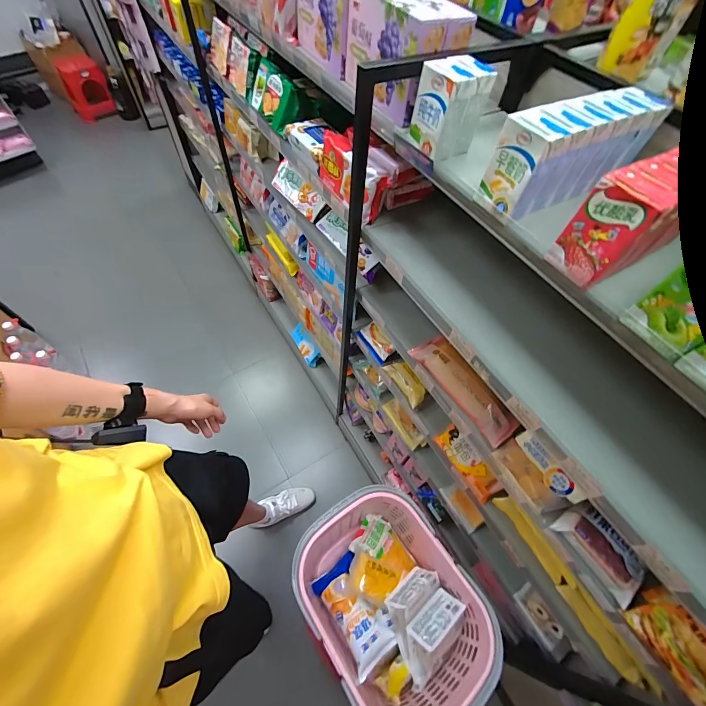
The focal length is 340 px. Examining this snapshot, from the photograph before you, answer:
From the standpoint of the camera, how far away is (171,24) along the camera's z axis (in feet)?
4.162

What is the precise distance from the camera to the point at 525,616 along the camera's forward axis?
82.0 centimetres

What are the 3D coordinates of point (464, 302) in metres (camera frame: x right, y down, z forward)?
(0.234, -0.106, 0.713)

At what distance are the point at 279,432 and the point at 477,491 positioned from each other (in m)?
1.864

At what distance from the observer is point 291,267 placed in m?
1.311

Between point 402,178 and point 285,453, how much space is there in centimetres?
201.8

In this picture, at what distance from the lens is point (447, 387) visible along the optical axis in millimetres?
693

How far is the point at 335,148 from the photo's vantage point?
0.689 m

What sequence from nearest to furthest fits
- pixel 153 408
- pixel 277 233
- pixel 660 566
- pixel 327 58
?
pixel 660 566 → pixel 153 408 → pixel 327 58 → pixel 277 233

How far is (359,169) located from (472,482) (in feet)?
2.296

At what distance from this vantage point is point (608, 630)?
2.013 ft

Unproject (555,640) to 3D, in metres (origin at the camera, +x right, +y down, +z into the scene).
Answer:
(0.462, 0.654, 0.775)

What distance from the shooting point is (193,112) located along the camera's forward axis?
5.428ft

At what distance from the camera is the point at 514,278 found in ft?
2.173

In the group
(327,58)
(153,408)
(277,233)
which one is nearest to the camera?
(153,408)

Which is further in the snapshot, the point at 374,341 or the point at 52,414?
the point at 374,341

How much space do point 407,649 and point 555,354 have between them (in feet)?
2.338

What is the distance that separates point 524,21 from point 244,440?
7.946ft

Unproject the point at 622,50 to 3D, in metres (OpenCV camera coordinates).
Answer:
(0.408, -0.457, 0.515)

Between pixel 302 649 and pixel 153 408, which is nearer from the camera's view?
pixel 153 408

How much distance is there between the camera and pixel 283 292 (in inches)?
62.42

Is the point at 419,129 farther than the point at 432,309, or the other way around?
the point at 432,309

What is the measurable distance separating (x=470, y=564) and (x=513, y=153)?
3.565 ft
